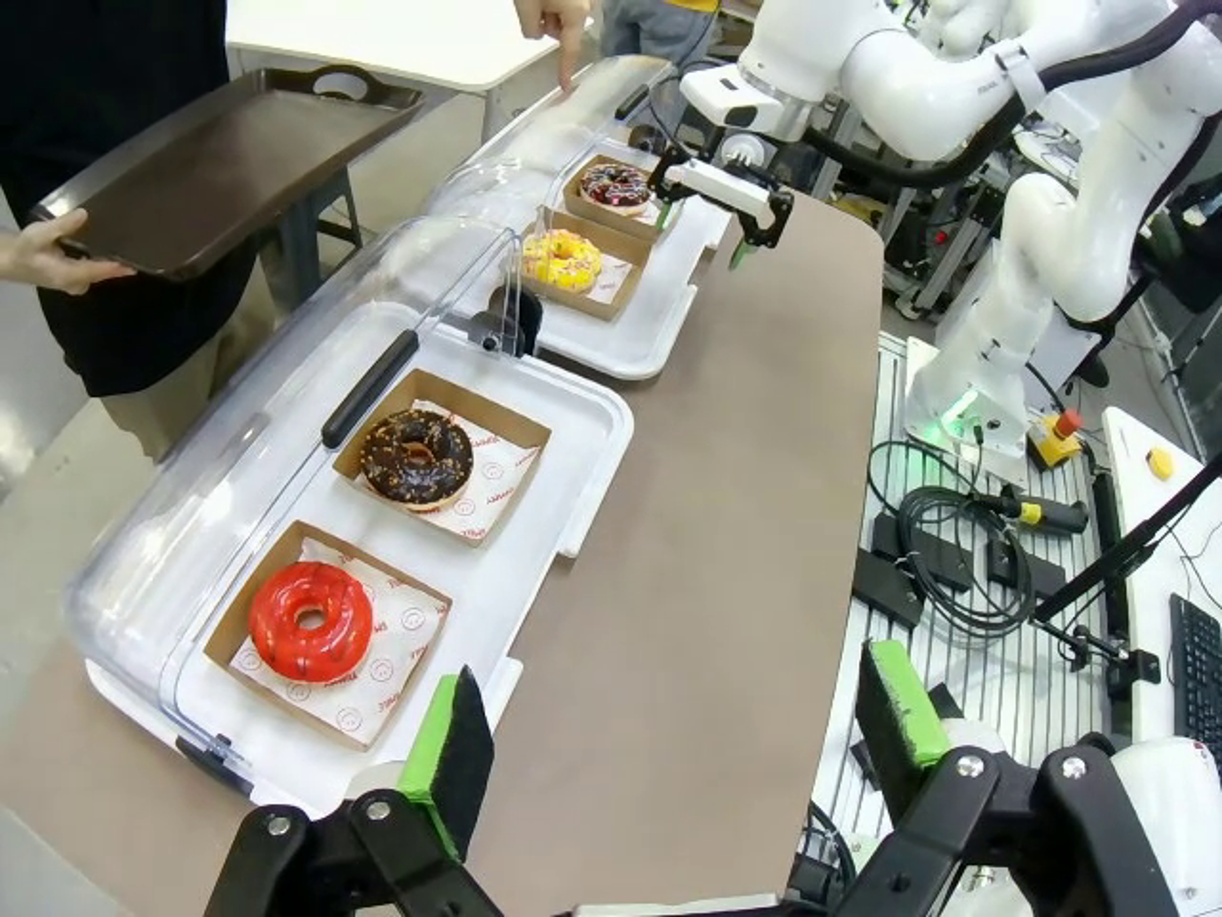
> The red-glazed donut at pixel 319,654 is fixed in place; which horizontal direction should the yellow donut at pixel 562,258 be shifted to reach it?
left
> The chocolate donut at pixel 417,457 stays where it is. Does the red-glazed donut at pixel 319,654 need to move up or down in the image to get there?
up
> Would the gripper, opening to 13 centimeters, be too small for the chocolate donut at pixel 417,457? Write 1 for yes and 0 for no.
0
